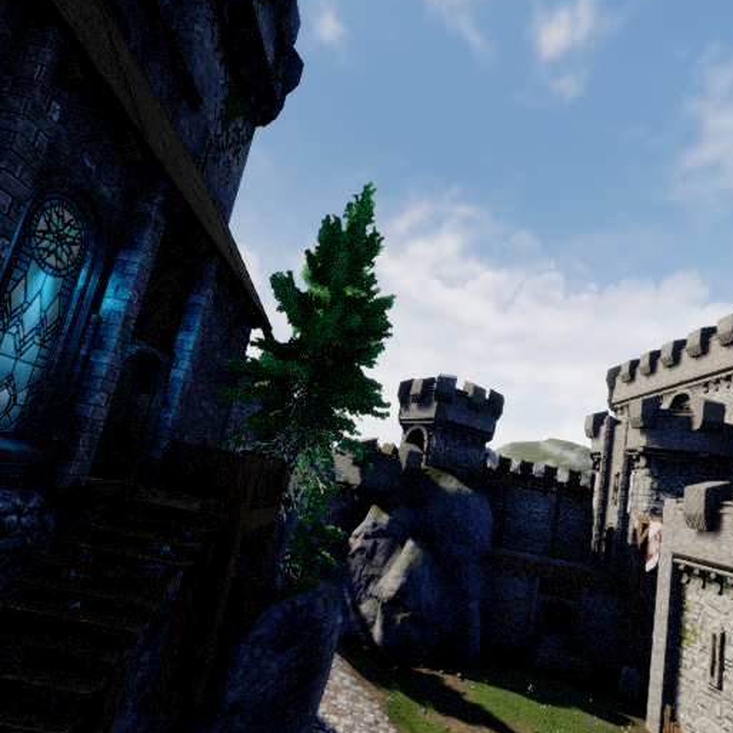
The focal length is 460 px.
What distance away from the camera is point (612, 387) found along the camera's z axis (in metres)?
43.0

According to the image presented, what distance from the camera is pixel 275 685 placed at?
10011mm

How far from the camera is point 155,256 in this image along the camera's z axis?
9.19 m

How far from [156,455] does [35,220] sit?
5716mm

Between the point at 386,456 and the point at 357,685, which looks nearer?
the point at 357,685

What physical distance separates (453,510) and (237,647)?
21886 millimetres

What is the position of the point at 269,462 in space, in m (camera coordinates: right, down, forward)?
(-2.00, 2.04, 9.54)

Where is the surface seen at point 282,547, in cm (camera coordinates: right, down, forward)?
(-317, 699, 1720)

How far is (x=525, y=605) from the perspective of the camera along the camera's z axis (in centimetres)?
2766

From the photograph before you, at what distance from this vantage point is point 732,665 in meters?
16.7

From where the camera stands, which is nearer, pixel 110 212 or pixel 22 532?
pixel 22 532

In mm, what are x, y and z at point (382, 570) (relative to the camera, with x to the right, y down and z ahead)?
(1021, 12527, 27036)

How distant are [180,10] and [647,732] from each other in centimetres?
3473

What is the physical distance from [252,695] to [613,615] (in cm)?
2692

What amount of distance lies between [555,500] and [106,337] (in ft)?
118

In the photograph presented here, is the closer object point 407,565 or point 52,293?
point 52,293

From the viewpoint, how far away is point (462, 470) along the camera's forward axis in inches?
1350

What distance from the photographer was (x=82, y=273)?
8.02m

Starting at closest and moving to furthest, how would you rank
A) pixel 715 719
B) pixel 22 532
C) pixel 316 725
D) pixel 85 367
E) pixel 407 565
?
pixel 22 532 → pixel 85 367 → pixel 316 725 → pixel 715 719 → pixel 407 565

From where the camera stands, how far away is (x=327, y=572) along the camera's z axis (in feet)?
98.4

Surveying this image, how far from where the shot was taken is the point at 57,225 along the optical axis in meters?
7.36

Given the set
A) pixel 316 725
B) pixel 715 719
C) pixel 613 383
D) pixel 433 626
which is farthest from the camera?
pixel 613 383

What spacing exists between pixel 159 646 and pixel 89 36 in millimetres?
11524
